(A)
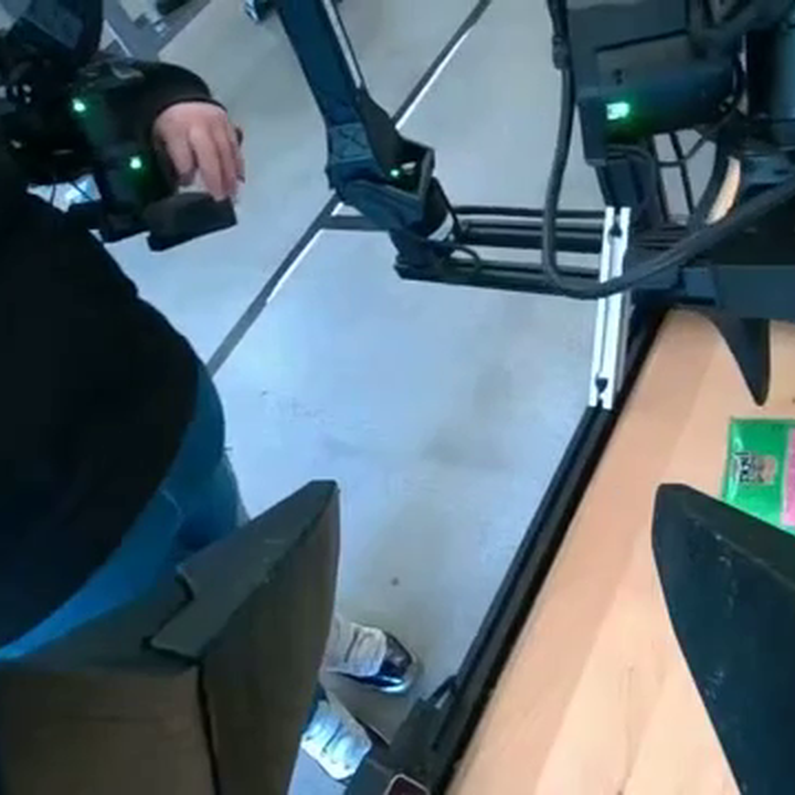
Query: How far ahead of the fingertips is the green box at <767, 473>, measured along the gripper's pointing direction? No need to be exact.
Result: 22 centimetres.
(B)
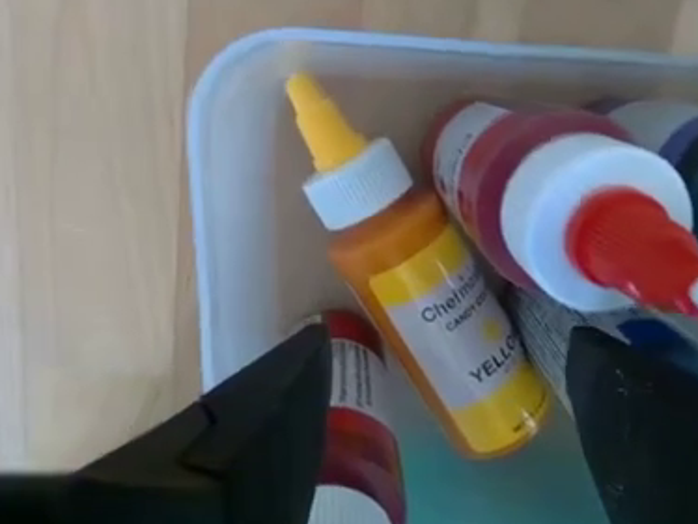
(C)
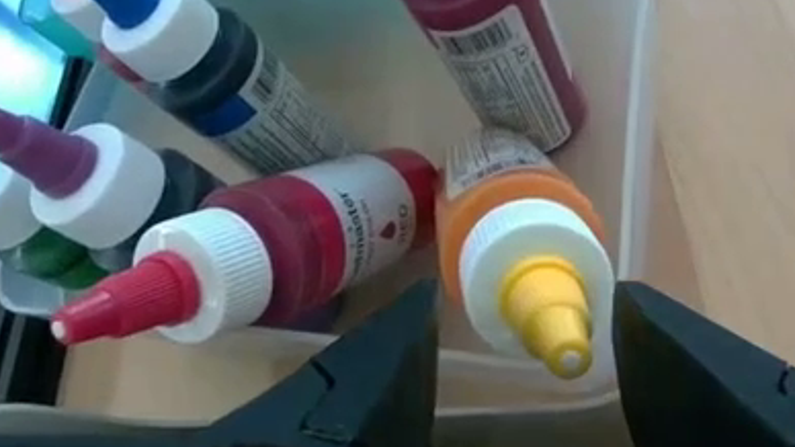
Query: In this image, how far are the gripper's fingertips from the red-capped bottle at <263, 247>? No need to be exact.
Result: 6 centimetres.
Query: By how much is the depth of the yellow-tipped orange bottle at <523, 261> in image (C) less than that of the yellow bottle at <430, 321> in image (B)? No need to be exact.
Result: 5 centimetres.
